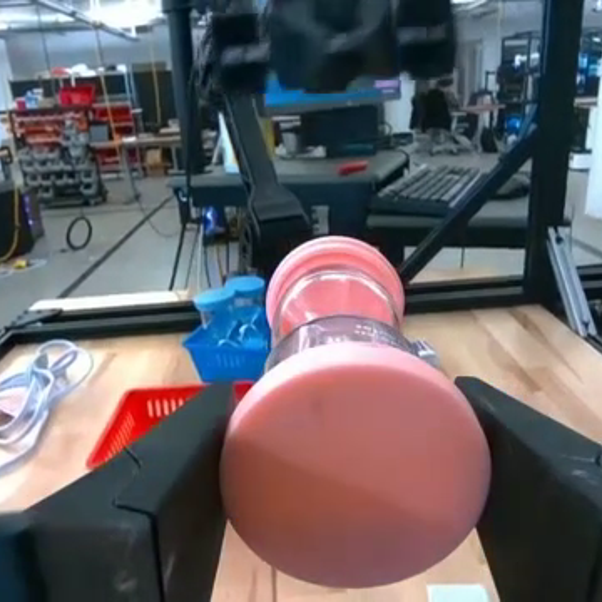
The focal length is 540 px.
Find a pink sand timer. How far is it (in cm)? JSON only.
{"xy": [357, 452], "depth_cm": 8.0}
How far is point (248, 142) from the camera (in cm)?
69.5
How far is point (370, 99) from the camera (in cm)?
127.9
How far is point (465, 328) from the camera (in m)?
0.675
